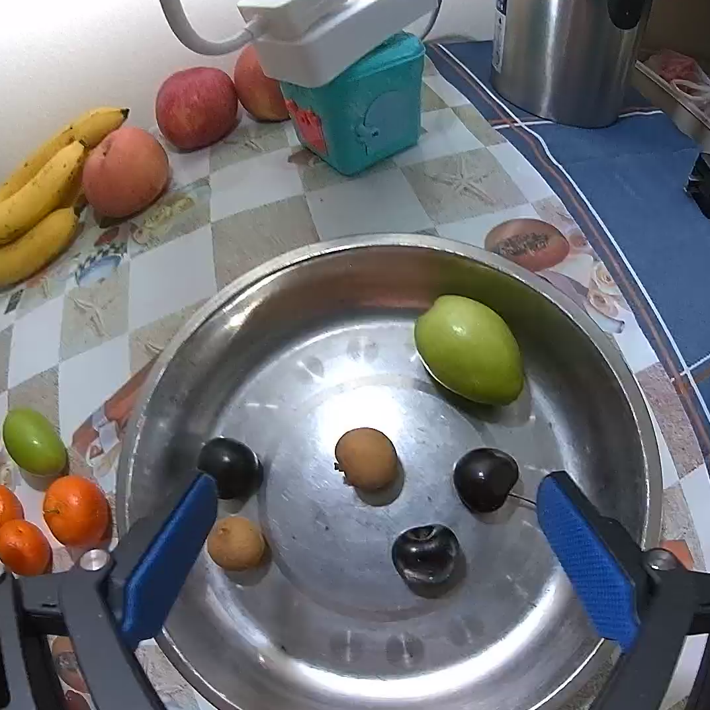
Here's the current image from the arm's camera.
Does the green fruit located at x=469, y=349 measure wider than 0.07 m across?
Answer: no
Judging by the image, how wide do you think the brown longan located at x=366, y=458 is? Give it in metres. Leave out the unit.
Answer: 0.025
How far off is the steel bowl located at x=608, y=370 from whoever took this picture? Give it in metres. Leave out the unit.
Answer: 0.152
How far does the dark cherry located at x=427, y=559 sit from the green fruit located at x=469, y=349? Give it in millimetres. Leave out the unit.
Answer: 84
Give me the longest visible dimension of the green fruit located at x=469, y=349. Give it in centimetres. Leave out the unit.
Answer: 5.3
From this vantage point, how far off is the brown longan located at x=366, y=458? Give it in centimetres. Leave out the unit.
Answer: 16.0
